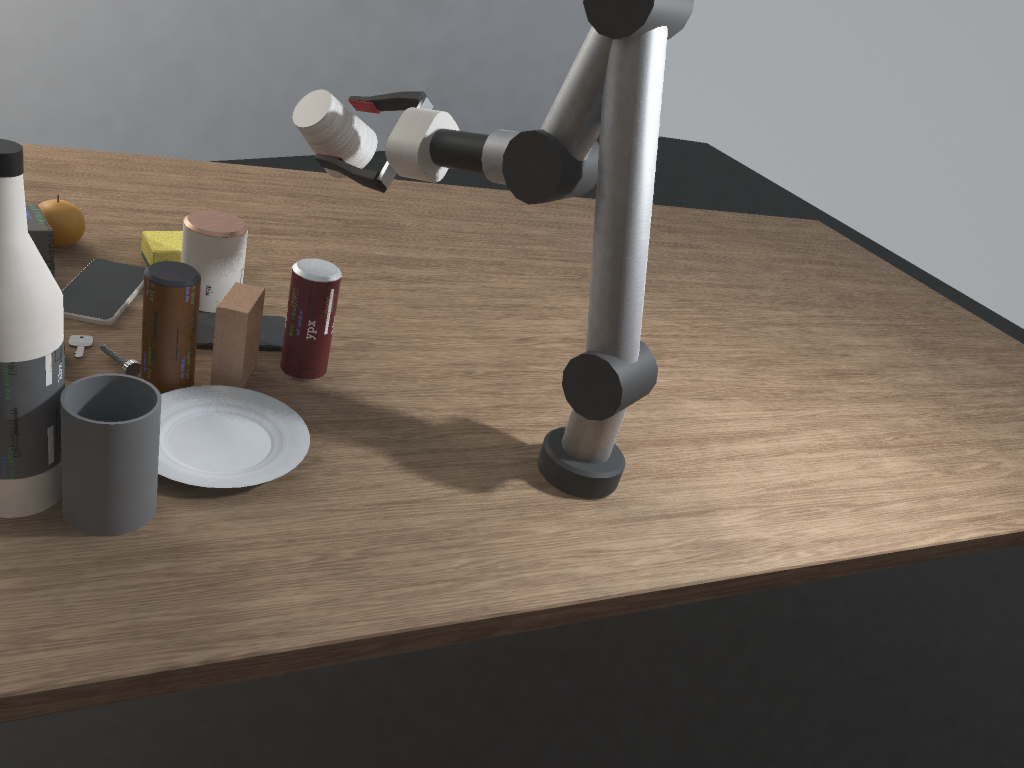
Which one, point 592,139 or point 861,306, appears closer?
point 592,139

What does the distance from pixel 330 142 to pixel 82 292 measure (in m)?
0.344

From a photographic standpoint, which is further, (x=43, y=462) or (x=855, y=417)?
(x=855, y=417)

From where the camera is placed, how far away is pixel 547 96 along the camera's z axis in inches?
209.65

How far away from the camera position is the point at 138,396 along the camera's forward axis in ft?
2.378

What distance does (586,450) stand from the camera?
913 millimetres

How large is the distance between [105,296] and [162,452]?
1.036 feet

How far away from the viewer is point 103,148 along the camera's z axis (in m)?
3.381

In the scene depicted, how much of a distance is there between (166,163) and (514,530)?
0.994 metres

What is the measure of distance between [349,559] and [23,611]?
0.251m

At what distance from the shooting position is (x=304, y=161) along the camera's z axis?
13.342 feet

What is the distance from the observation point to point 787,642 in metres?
2.001

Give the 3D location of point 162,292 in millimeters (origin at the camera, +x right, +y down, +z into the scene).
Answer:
(-340, -89, 835)

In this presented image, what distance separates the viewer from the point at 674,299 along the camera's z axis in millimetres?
1490

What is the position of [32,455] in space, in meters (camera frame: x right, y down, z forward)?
(-0.383, 0.057, 0.687)

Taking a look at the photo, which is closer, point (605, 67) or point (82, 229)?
point (605, 67)

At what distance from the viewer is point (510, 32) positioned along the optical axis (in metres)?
4.792
